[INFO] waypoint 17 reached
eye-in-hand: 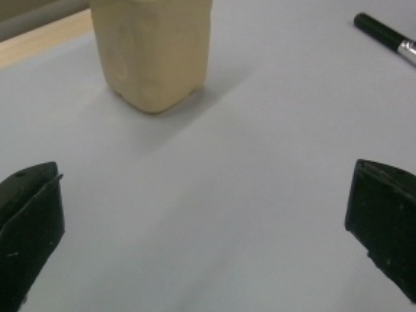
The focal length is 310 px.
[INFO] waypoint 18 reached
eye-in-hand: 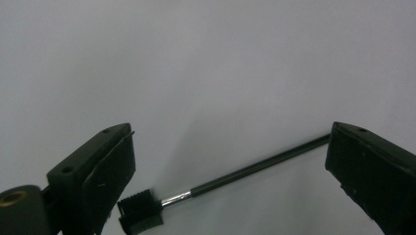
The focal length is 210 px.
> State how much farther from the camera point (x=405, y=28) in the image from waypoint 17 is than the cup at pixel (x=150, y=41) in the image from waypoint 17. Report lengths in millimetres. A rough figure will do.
approximately 204 mm
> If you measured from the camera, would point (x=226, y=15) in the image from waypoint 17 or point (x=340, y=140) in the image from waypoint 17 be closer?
point (x=340, y=140) in the image from waypoint 17
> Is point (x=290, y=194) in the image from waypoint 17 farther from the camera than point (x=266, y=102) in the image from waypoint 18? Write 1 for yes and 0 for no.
1
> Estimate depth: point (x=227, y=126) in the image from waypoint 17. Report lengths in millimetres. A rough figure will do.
approximately 283 mm
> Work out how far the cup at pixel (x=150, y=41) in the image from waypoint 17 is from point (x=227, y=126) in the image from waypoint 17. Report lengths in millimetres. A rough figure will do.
approximately 101 mm
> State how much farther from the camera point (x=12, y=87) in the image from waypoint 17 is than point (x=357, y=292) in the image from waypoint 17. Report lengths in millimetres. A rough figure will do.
approximately 101 mm
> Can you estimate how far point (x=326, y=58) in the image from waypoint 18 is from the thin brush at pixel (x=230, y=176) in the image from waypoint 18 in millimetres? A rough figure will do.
approximately 115 mm
